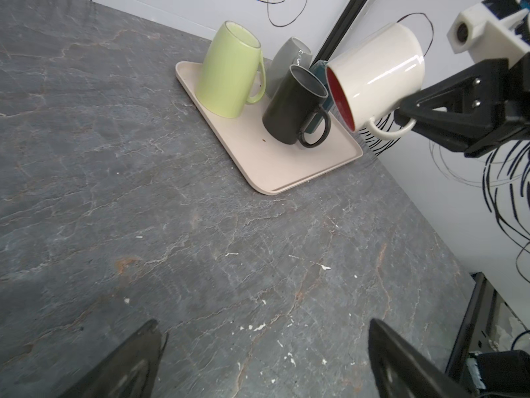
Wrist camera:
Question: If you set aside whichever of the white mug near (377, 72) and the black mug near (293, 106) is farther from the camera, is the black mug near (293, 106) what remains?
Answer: No.

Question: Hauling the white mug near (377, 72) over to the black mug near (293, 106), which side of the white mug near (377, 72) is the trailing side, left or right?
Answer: Right.

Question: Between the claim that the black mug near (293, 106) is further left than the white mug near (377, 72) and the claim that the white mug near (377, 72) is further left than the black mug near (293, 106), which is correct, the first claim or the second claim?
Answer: The first claim.

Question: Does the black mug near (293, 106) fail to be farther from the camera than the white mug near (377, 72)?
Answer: No.

